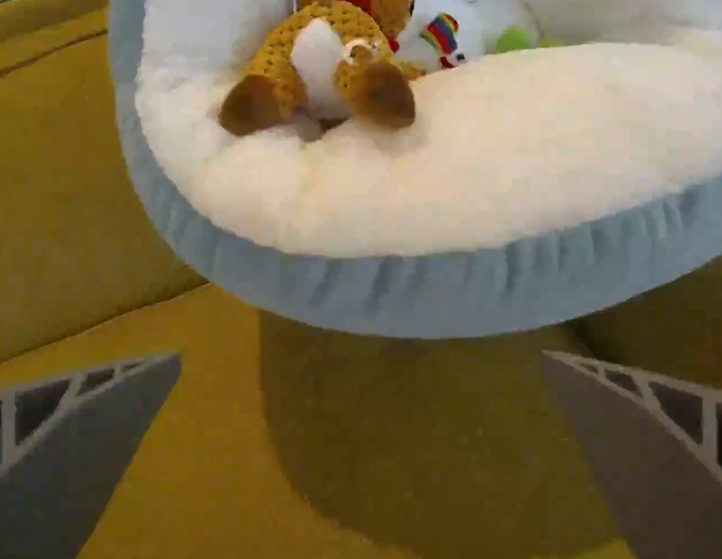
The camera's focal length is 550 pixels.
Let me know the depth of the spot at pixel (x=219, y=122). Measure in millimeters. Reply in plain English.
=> The distance between the camera and the spot at pixel (x=219, y=122) comes out to 248 mm.
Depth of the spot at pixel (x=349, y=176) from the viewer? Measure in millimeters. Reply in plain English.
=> Measured from the camera, the spot at pixel (x=349, y=176) is 226 mm away.
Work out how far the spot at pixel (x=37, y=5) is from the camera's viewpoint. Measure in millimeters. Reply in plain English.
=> The distance from the camera to the spot at pixel (x=37, y=5) is 599 mm.
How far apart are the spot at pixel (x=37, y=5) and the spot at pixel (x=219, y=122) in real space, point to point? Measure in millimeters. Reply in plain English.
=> The real-world distance between the spot at pixel (x=37, y=5) and the spot at pixel (x=219, y=122) is approximately 548 mm.
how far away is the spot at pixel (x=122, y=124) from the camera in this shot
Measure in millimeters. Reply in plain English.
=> The spot at pixel (x=122, y=124) appears at a camera distance of 264 mm.
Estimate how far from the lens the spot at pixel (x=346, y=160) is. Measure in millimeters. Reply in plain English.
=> The range from the camera to the spot at pixel (x=346, y=160) is 229 mm.
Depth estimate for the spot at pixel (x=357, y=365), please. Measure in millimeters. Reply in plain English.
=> By my estimate, the spot at pixel (x=357, y=365) is 386 mm from the camera.
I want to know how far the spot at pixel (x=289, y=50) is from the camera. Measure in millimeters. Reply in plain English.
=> The picture puts the spot at pixel (x=289, y=50) at a depth of 257 mm.
